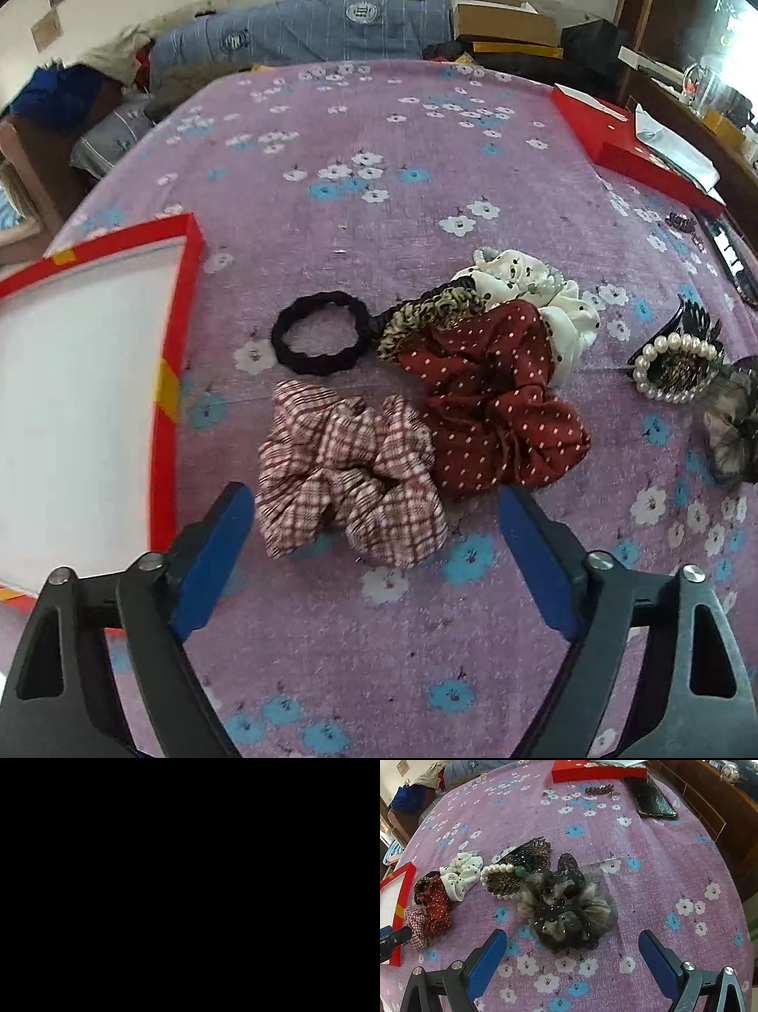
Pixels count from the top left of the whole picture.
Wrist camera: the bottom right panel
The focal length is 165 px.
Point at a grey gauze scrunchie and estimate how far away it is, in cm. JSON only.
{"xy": [567, 910], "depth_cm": 14.1}
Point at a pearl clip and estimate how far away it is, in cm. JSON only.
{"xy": [500, 881], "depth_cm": 18.6}
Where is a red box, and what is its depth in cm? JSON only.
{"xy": [596, 771], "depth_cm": 32.1}
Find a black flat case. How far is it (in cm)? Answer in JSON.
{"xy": [650, 799], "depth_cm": 26.9}
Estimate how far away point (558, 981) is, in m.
0.147
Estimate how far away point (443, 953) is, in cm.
17.0
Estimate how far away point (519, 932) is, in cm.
17.9
